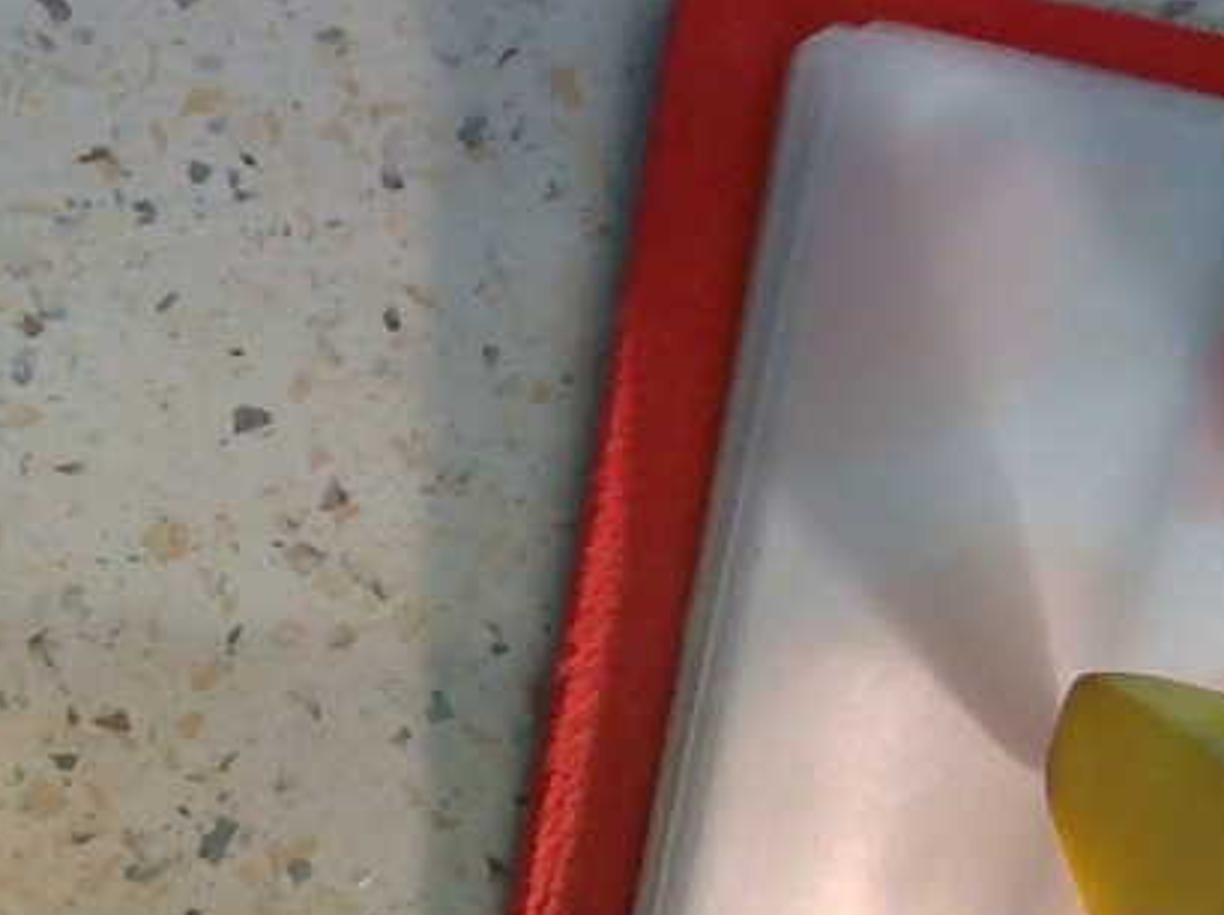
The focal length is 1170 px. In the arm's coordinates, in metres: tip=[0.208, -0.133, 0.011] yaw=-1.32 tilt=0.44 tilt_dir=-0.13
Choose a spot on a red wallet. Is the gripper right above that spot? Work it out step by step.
Red wallet: at (650, 488)
Where the gripper would land: (462, 714)
Gap right in the image ≈ 0.016 m
Gap up in the image ≈ 0.019 m
Image right, in the arm's axes = (cos(yaw), sin(yaw)) = (cos(-1.32), sin(-1.32)) = (0.248, -0.969)
Image up, in the arm's axes = (-sin(yaw), cos(yaw)) = (0.969, 0.248)
Move = gap right × image right + gap up × image up = 0.016 × (0.248, -0.969) + 0.019 × (0.969, 0.248) = (0.022, -0.011) m
New position = tip + move = (0.208, -0.133) + (0.022, -0.011) = (0.230, -0.144) m
Distance to move = √(0.022² + (-0.011)²) = 0.025 m
Lined up (within 0.02 m)? 0.025 ≥ 0.02, so no
